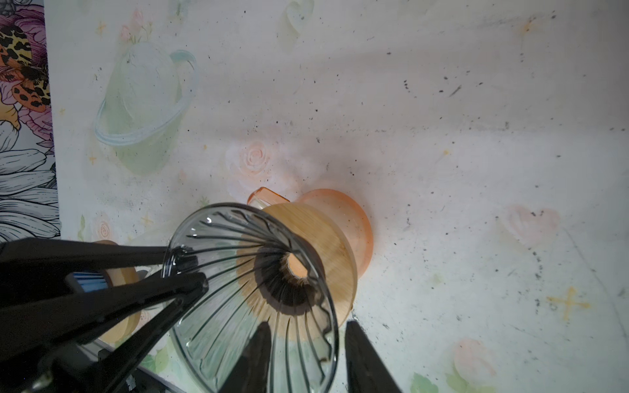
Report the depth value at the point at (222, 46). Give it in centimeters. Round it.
The depth is 29 centimeters.
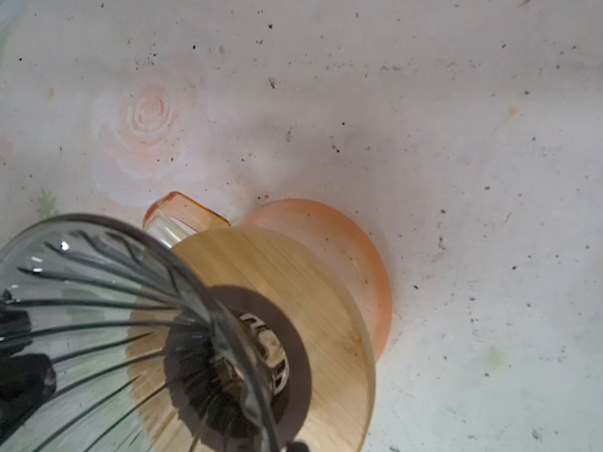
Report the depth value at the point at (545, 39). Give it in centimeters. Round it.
The depth is 21 centimeters.
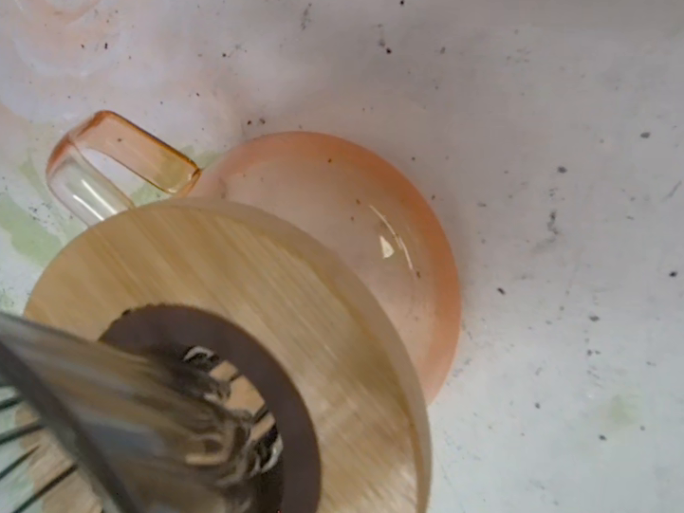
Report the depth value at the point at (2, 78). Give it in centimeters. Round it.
The depth is 25 centimeters.
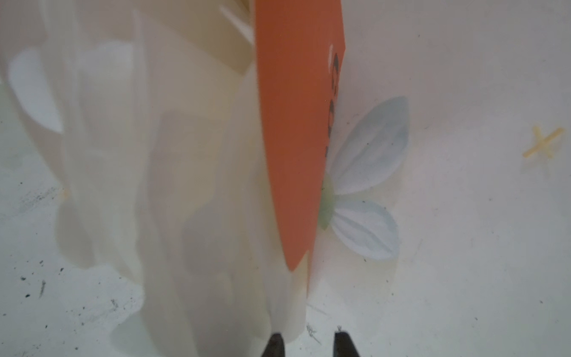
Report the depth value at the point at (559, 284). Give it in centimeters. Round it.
The depth is 15 centimeters.
